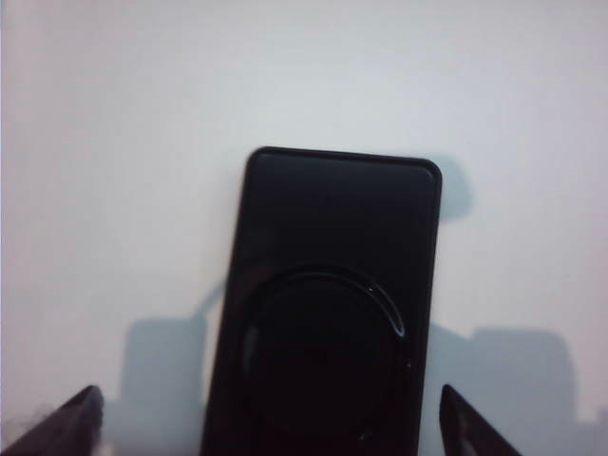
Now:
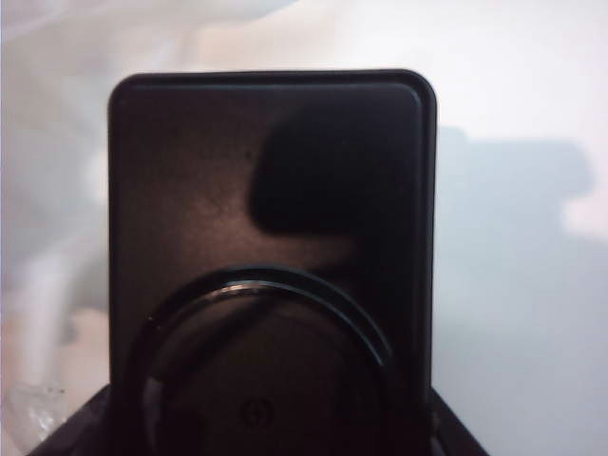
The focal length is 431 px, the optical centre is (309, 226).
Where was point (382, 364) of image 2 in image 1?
on the gripper
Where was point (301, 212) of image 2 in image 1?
moved
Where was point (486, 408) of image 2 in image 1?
out of view
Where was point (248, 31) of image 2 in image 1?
out of view
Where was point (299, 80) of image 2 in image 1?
moved
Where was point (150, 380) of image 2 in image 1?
on the gripper
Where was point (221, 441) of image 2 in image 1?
on the gripper
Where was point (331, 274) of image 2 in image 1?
moved
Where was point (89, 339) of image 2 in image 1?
out of view
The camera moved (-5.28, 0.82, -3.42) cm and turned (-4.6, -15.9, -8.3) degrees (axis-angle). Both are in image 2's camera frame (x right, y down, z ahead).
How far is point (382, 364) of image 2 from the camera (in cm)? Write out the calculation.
Match in image 1: it moves with the camera, so can't triangulate
Depth ≈ 8.2 cm
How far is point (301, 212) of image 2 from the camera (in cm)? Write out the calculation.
Match in image 1: it moved, so can't triangulate
Depth ≈ 8.5 cm
